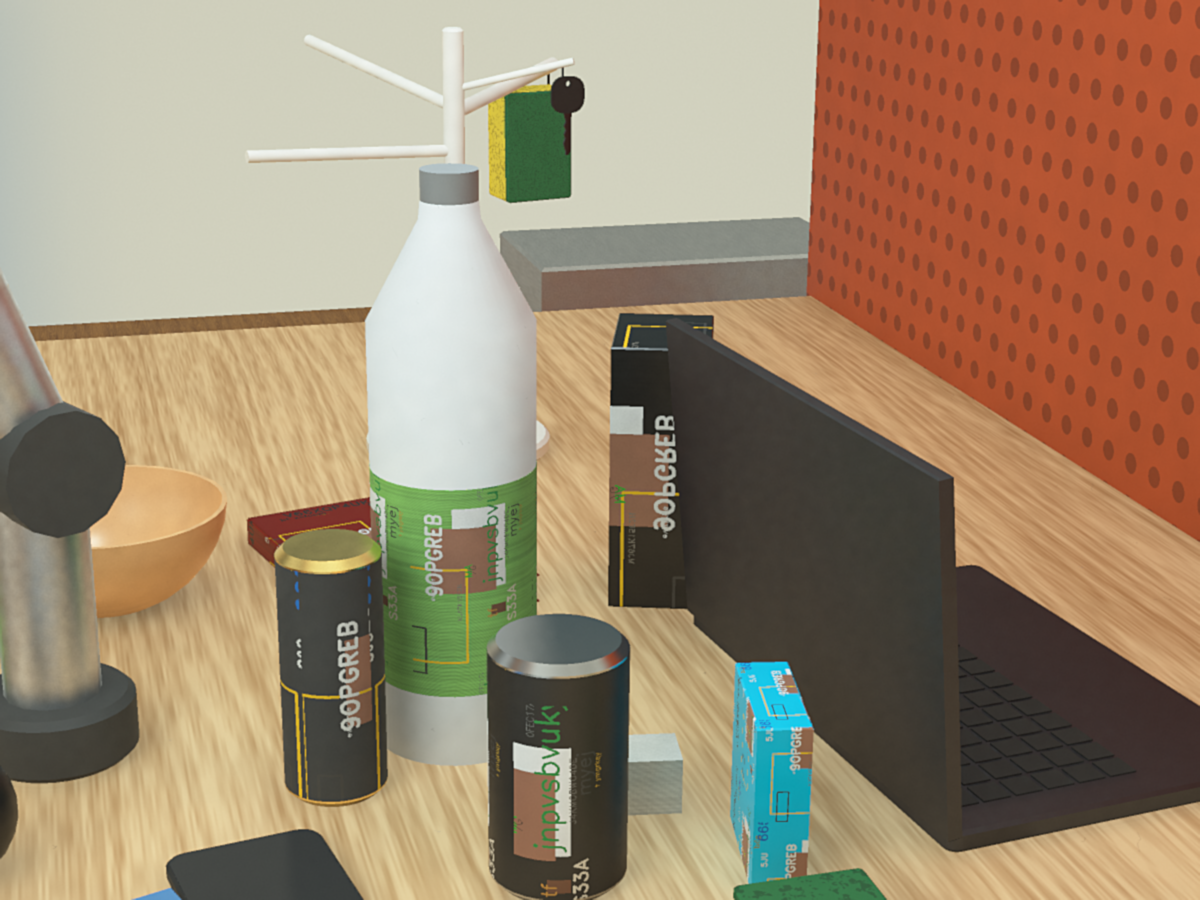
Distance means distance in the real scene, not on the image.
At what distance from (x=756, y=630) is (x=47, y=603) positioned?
1.288 ft

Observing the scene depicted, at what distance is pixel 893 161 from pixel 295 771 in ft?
3.367

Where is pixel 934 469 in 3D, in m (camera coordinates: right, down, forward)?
(0.153, 0.009, 0.897)

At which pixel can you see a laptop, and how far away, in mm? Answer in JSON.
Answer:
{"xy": [877, 620], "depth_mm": 974}

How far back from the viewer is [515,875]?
0.907 metres

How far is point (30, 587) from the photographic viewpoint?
99.8cm

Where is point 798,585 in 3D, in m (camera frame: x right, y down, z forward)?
(0.107, 0.073, 1.056)

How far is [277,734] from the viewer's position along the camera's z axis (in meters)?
1.074

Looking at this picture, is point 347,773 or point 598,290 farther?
point 598,290

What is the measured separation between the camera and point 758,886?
2.846ft

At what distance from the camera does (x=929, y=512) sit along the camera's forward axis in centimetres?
90.1

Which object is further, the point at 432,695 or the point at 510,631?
the point at 432,695

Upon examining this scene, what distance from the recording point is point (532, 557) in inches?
40.82

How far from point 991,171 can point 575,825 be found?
35.69 inches

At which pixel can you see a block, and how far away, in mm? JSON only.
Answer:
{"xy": [654, 774], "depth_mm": 985}

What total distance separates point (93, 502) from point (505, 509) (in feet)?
0.684

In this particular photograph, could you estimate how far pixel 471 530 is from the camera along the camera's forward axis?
1001 mm

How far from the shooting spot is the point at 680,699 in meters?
1.121

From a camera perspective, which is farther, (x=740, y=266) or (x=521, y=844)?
(x=740, y=266)
